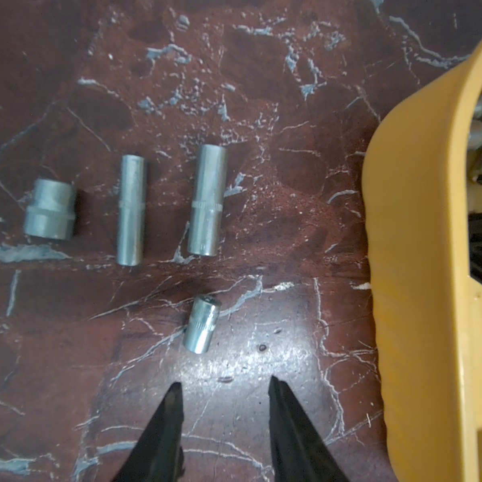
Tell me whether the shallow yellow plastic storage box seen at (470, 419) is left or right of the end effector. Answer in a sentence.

Relative to the end effector, the shallow yellow plastic storage box falls on the right.

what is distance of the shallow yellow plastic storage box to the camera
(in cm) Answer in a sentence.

Along the camera's viewing axis, the shallow yellow plastic storage box is 9.4 cm out.

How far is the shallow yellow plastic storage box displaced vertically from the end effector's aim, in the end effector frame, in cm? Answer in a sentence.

According to the wrist camera, the shallow yellow plastic storage box sits relative to the claw's center line at 0.7 cm down.

